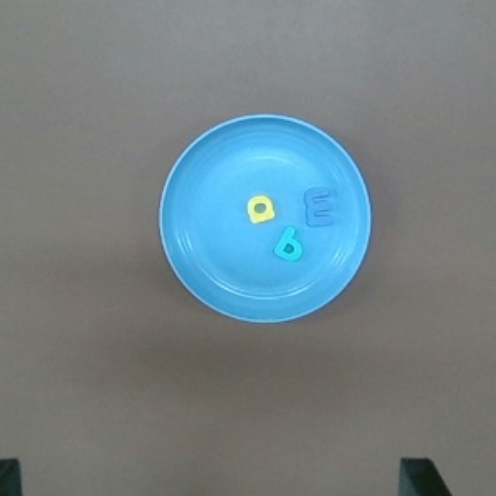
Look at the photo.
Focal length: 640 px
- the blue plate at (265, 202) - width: 20 centimetres.
